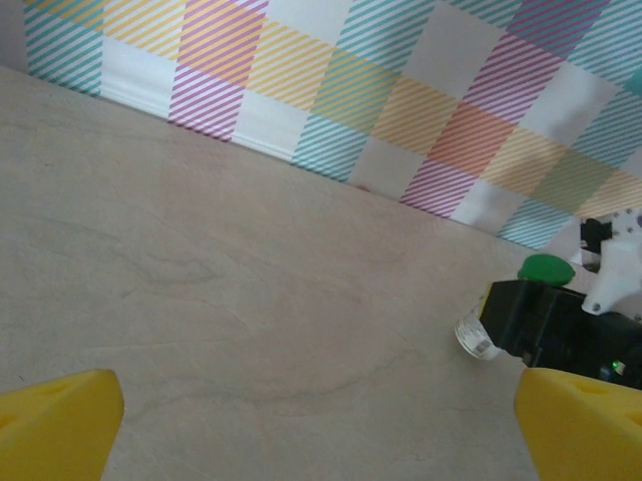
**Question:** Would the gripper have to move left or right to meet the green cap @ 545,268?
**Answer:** right

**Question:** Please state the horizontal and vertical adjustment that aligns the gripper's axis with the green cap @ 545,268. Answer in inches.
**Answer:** right by 7.7 inches; down by 3.7 inches

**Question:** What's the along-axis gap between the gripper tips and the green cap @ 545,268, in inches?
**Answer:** 8.8 inches

